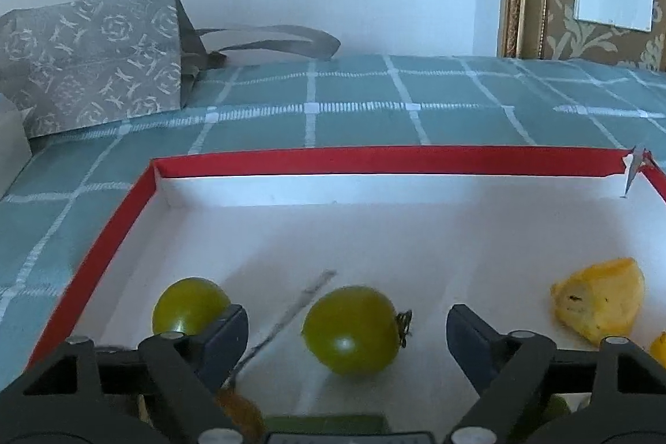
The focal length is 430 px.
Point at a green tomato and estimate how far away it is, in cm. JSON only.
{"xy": [353, 331], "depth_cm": 14.8}
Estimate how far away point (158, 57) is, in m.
0.365
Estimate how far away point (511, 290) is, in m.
0.200
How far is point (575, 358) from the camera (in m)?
0.082
